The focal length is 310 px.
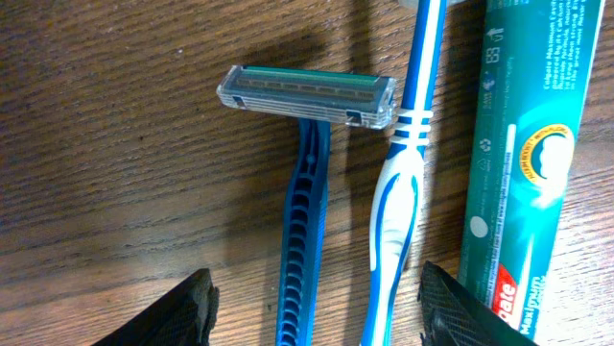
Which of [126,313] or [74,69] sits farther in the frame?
[126,313]

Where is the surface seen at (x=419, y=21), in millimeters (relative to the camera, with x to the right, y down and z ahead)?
(25, -32, 66)

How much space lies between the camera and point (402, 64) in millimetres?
86

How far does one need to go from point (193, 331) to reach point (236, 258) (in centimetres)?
2.8

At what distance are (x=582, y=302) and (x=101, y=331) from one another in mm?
173

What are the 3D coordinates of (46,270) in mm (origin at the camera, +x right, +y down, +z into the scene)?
(-88, 33, 105)

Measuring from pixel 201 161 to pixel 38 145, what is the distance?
49 millimetres

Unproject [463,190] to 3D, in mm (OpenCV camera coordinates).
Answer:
(50, 6, 97)

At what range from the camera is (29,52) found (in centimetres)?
8.5

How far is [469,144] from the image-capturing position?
0.092 metres

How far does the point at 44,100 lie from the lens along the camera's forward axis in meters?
0.088

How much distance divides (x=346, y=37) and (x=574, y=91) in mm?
56

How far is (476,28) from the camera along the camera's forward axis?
3.29 inches

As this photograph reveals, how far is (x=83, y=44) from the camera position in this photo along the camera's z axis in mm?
84

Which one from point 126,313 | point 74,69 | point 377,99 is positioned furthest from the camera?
point 126,313

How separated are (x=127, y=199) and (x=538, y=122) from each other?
0.380 ft

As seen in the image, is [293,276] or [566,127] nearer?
[566,127]

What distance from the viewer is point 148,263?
104 millimetres

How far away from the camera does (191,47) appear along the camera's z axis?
8.5 centimetres

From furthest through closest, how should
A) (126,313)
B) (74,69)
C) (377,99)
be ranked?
(126,313) → (74,69) → (377,99)

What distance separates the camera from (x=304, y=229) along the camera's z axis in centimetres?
9.1

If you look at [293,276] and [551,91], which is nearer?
[551,91]

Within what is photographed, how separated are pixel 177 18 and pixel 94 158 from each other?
1.91 inches
